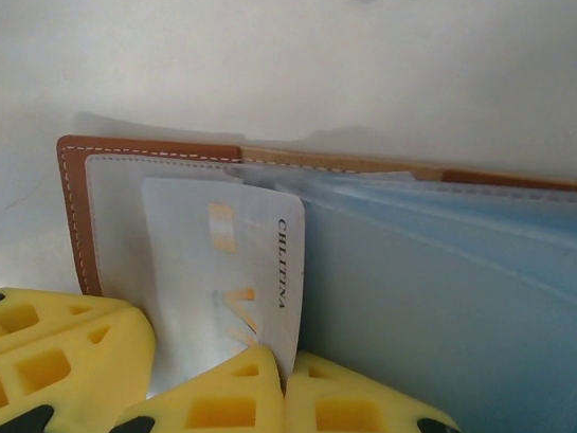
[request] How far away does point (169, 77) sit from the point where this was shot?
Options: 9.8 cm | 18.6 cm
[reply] 9.8 cm
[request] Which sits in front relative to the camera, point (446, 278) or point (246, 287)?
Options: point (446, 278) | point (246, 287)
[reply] point (446, 278)
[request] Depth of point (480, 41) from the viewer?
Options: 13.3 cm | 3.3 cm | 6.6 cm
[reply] 6.6 cm
